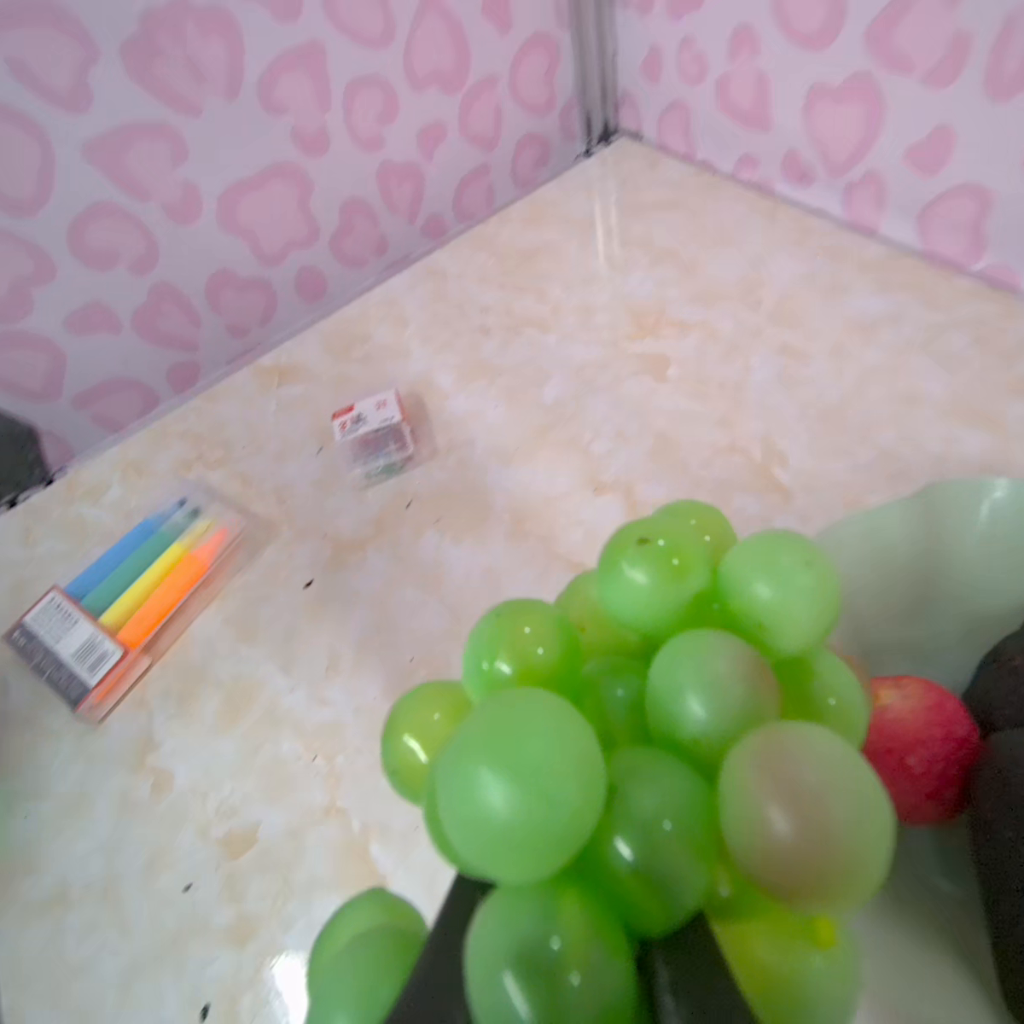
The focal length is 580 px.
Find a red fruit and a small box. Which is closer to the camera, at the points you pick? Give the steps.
Red fruit: pixel (925, 748), depth ≈ 22.2 cm
Small box: pixel (374, 435), depth ≈ 39.7 cm
Compare the depths: 22.2 < 39.7
Closer: red fruit
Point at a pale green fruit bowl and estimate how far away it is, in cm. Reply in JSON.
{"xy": [965, 552], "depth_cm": 27.5}
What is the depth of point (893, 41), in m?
0.420
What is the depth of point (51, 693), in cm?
35.0
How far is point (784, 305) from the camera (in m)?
0.445
